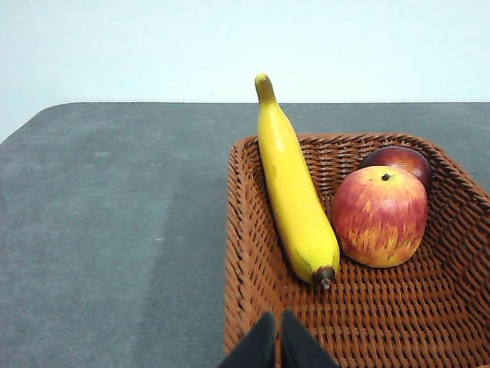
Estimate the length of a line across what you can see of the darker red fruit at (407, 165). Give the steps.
Actual span ≈ 5.2 cm
Endpoints: (371, 153), (430, 173)
Apparent span = sqrt((430 - 371)^2 + (173 - 153)^2) = 62 px
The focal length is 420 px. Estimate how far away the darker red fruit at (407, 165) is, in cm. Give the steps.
Depth = focal length * actual span / apparent span = 420 * 5.2 / 62 = 35.2 cm
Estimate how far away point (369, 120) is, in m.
0.670
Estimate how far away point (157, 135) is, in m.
0.583
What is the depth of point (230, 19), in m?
0.675
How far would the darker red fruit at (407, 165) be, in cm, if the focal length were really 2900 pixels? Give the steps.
Depth = focal length * actual span / apparent span = 2900 * 5.2 / 62 = 243.2 cm
